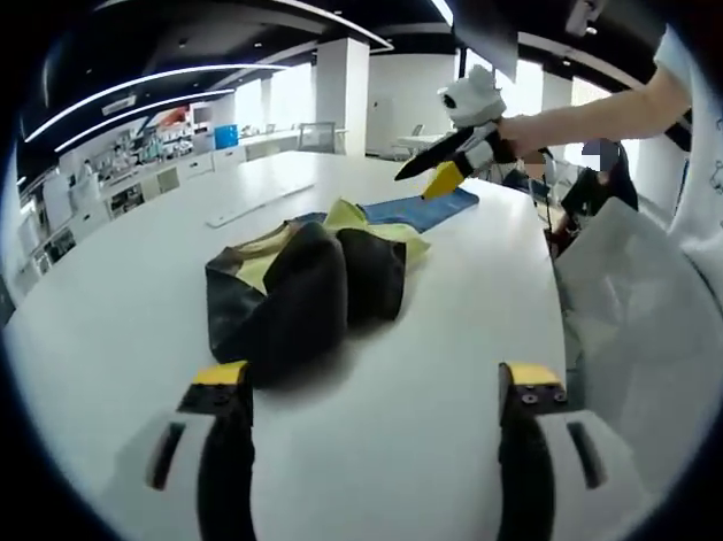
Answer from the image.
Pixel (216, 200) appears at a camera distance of 54.1 cm.
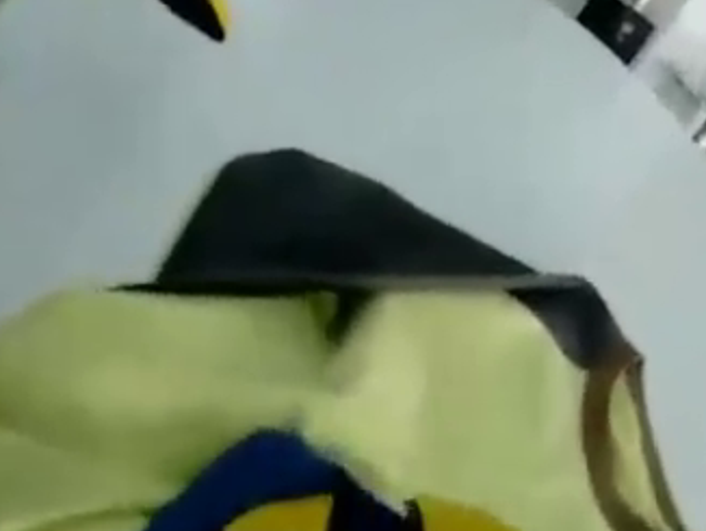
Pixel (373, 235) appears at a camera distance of 20.4 cm.
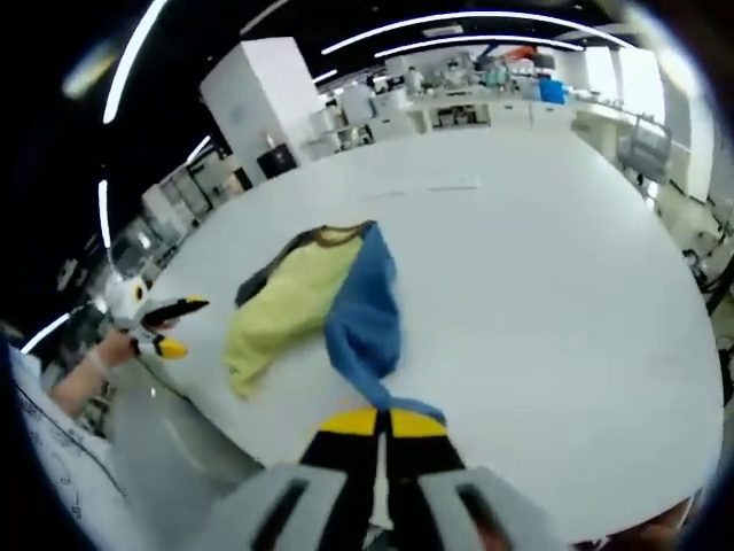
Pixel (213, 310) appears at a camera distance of 48.9 cm.
